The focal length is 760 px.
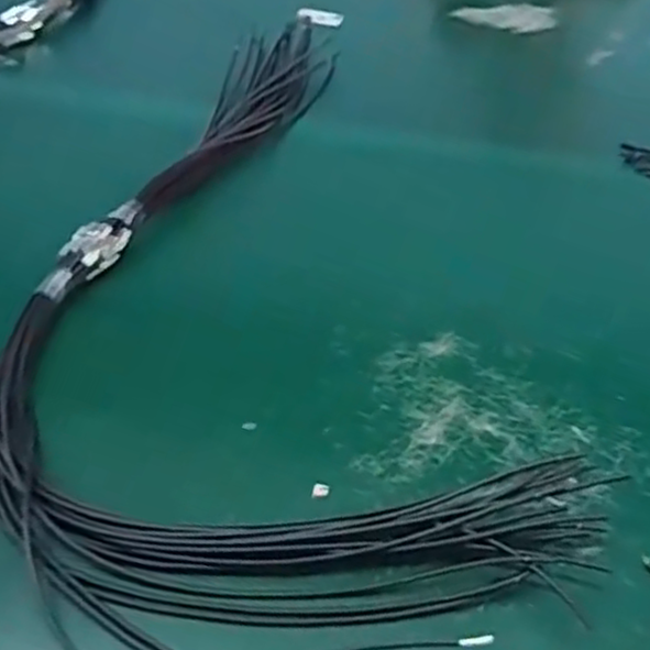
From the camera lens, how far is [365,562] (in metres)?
0.449

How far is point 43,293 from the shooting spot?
24.13 inches

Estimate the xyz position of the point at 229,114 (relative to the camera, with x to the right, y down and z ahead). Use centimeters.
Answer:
(-9.4, -21.7, 83.5)

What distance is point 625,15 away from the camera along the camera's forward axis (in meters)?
1.079

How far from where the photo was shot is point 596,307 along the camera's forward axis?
61.3cm

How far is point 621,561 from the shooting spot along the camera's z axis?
440mm

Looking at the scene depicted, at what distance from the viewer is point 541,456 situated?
499 millimetres

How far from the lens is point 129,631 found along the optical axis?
435 mm

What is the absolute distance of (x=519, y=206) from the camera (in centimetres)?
72.9

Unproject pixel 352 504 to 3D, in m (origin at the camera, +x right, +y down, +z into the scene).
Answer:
(0.020, 0.116, 0.484)

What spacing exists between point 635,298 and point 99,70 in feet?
2.414

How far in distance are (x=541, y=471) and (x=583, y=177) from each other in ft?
1.271

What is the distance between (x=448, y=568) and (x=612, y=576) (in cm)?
10.0

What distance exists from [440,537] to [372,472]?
0.073 meters

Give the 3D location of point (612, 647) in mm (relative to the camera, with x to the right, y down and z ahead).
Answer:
(165, 185, 409)

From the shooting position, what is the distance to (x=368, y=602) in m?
0.435
